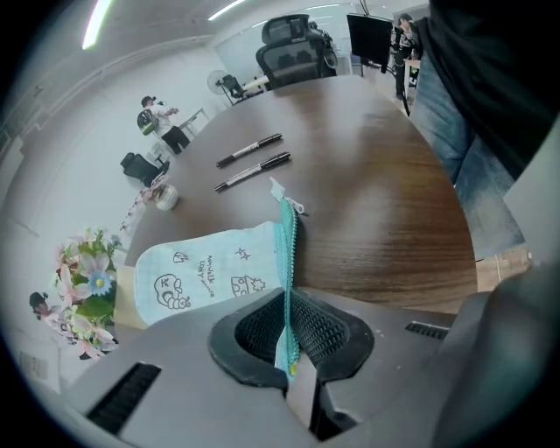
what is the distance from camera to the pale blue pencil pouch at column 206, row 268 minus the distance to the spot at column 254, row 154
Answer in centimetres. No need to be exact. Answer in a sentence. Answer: My estimate is -9 centimeters.
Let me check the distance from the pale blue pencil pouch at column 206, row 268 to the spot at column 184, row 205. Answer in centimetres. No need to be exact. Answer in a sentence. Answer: I'd say 18 centimeters.
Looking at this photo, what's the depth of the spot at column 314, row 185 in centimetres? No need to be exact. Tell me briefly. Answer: 16 centimeters or so.
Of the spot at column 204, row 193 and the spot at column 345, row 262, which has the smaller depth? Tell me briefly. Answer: Going with the spot at column 345, row 262.
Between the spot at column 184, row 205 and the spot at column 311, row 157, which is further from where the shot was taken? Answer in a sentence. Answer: That's the spot at column 184, row 205.
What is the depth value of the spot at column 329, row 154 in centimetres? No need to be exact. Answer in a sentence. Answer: It's roughly 18 centimeters from the lens.
